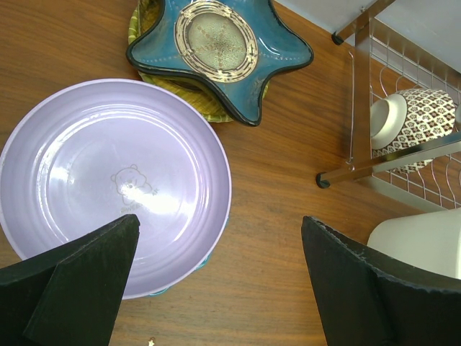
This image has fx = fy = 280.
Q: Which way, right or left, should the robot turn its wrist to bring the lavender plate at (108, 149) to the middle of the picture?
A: left
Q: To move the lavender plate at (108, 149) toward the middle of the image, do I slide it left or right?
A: right
